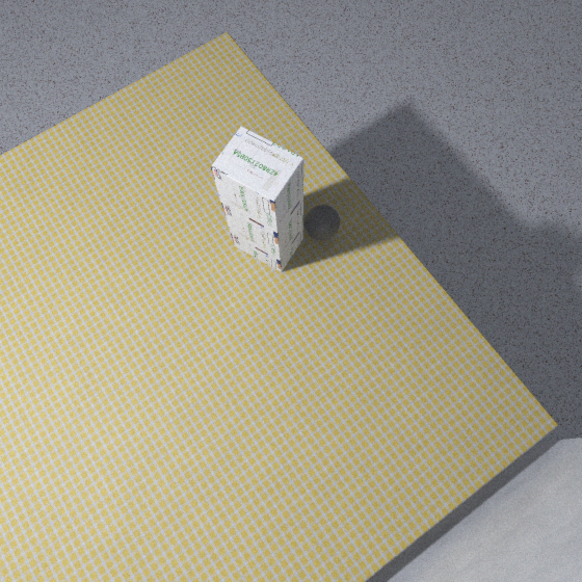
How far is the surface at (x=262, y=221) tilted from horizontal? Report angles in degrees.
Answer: 90
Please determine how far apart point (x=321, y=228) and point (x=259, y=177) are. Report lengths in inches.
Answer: 8.0
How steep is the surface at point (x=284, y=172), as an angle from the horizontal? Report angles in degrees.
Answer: 0
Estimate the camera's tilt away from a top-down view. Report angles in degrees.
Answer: 19
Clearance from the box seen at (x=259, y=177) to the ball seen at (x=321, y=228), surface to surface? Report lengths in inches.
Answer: 0.2
